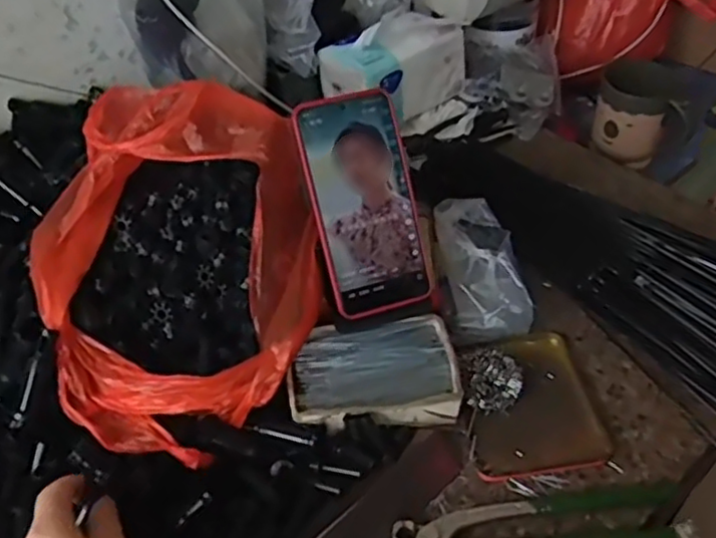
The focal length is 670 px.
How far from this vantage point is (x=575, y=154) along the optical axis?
2.525 feet

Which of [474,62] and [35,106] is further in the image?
[474,62]

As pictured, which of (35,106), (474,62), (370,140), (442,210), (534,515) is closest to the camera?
(534,515)

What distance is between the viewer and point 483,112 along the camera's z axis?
0.80 metres

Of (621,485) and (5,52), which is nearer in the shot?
(621,485)

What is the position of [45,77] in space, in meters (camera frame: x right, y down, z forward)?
(-0.326, -0.199, 0.701)

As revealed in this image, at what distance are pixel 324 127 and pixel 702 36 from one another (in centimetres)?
65.0

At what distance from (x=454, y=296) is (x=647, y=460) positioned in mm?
191

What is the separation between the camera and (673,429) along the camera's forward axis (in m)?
0.51

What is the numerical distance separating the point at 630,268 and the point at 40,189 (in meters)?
0.56

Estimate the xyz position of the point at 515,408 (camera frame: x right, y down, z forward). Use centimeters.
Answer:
(12.4, 10.9, 52.9)

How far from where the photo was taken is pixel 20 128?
2.267ft

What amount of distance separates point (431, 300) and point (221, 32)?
1.150 ft

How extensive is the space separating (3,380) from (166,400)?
0.407 feet

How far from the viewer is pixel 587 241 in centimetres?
60.1

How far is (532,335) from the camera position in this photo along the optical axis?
1.889 feet

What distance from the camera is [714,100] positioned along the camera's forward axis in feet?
3.39

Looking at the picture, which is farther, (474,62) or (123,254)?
(474,62)

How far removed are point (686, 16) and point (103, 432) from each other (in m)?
0.84

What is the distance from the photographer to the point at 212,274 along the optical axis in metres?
0.53

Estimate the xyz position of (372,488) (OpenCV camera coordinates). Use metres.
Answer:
(0.010, 0.154, 0.474)

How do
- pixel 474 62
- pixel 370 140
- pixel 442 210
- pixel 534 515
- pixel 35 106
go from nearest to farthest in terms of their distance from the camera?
1. pixel 534 515
2. pixel 370 140
3. pixel 442 210
4. pixel 35 106
5. pixel 474 62

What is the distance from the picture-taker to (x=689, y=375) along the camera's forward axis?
53.5 cm
